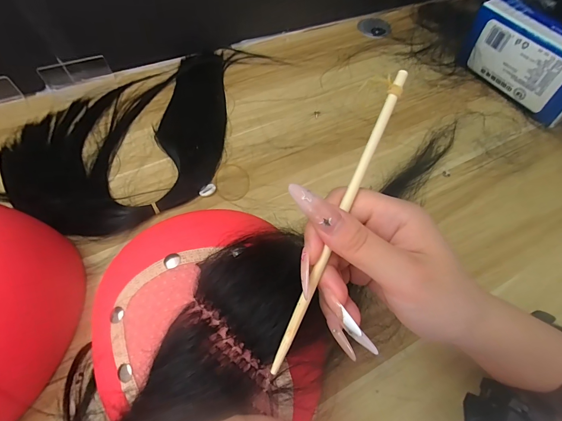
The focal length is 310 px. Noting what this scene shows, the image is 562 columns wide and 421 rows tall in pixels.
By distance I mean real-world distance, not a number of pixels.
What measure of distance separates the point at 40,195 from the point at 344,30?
505 mm

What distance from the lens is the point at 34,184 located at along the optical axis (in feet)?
1.208

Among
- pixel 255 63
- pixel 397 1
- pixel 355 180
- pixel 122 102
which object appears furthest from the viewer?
pixel 397 1

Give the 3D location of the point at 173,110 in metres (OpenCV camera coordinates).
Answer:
(-0.138, -0.130, 0.426)

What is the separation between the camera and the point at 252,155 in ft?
1.285

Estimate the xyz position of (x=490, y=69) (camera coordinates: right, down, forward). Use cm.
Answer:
(31.2, -20.8, 44.7)

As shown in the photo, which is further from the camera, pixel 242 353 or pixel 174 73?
pixel 174 73

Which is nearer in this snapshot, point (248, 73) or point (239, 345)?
point (239, 345)

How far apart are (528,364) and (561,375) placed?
0.026 meters

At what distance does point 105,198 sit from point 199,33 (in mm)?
581

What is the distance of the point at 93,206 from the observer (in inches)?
14.03

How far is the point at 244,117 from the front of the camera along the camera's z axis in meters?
0.427

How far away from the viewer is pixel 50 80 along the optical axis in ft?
1.476

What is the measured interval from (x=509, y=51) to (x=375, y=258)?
0.447 m

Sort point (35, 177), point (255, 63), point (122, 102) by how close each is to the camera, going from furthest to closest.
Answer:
point (255, 63) → point (122, 102) → point (35, 177)

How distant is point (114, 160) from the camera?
1.284 ft

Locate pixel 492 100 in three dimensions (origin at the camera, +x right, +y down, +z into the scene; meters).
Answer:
(0.316, -0.163, 0.447)

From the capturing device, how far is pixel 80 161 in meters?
0.392

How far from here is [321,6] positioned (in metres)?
0.727

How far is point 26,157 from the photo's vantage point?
1.285 feet

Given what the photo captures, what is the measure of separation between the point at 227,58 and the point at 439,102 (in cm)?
32.8

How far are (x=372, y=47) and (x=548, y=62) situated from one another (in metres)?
0.248

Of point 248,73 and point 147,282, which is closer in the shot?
point 147,282
